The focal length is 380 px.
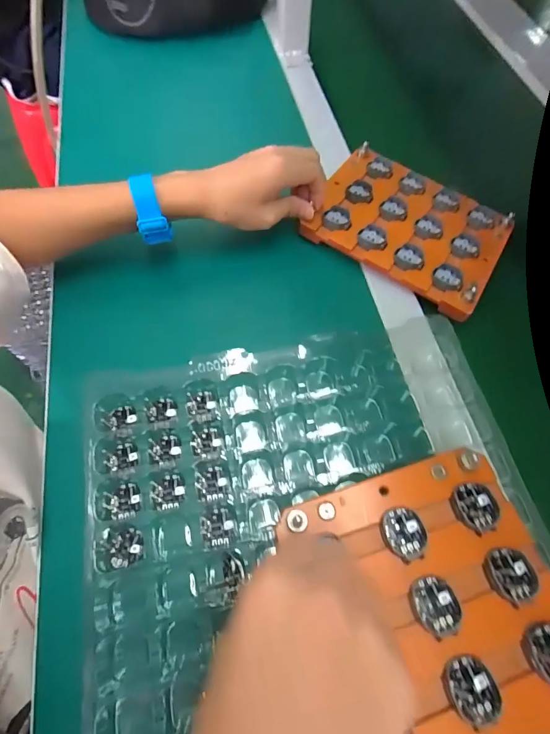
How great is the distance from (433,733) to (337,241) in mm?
363

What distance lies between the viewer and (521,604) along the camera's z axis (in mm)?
221

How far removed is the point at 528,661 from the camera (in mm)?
211

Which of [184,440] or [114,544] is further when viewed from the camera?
[184,440]

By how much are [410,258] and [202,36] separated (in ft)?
1.62

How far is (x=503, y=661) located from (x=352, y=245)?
33.2 centimetres

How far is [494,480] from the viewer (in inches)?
10.08

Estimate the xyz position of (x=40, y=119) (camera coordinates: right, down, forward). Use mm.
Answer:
(-558, -587, 911)

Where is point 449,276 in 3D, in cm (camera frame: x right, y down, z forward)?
(16.7, -8.7, 36.6)

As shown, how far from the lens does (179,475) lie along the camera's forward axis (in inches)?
11.50

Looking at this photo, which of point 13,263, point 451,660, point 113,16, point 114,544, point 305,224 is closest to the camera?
point 451,660

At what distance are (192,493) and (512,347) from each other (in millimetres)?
1318

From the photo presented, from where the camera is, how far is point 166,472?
0.29 m

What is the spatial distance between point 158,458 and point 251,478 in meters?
0.07

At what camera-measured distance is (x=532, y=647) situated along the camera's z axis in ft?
0.69

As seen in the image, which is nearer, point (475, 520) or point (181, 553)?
point (475, 520)

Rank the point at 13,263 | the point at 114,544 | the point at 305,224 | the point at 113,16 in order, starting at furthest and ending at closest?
the point at 113,16 > the point at 305,224 > the point at 13,263 > the point at 114,544

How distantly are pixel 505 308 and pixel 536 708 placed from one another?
51.22 inches

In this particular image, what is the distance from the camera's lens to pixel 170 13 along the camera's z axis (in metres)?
0.56

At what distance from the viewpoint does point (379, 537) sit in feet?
0.79

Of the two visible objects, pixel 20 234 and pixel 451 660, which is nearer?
pixel 451 660

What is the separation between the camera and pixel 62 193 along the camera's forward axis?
0.31m

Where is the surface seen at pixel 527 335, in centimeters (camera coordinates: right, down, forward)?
(82.0, -10.4, 124.5)
